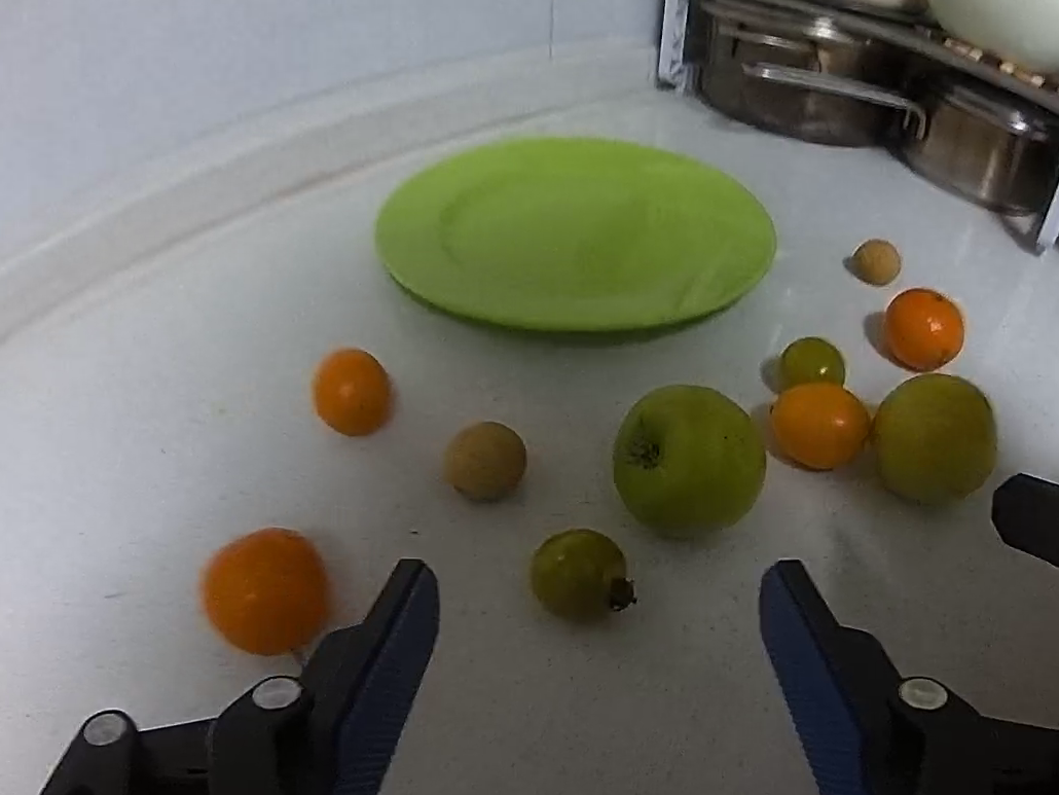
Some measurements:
[request] A person facing the same way as the camera: which side of the green apple is the orange @ (264, 590) on for them, left or right?
a. right b. left
[reply] b. left
[request] In the camera's image, would moving the orange @ (264, 590) straight to the right head it toward the green apple?
a. yes b. no
[reply] a. yes
